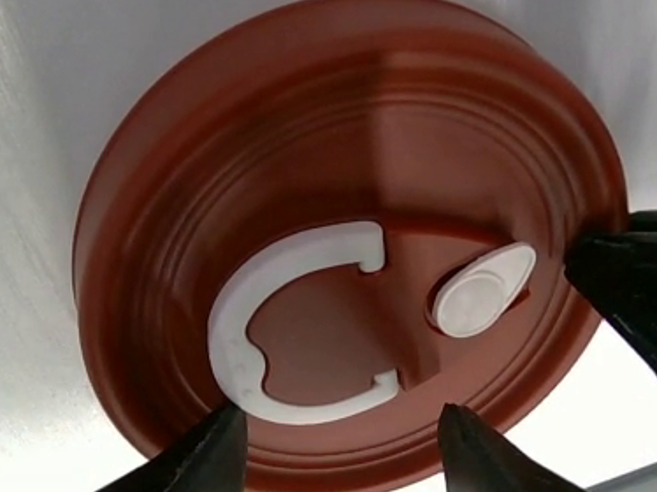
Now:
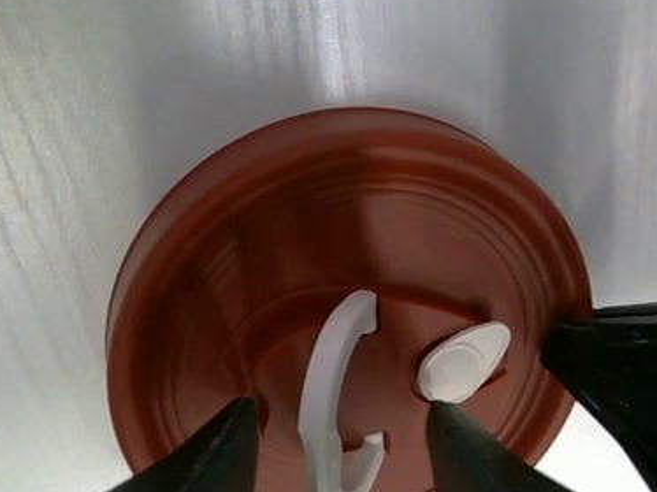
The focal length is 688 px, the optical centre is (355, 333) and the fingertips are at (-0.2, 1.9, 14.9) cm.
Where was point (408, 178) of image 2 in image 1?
[421, 86]
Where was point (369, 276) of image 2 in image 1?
[375, 203]
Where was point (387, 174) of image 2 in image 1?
[397, 84]
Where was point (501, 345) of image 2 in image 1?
[525, 268]
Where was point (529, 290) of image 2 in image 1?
[556, 200]
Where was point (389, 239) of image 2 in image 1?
[397, 159]
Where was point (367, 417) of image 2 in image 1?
[377, 357]
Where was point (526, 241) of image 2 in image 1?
[554, 146]
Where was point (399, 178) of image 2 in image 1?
[411, 87]
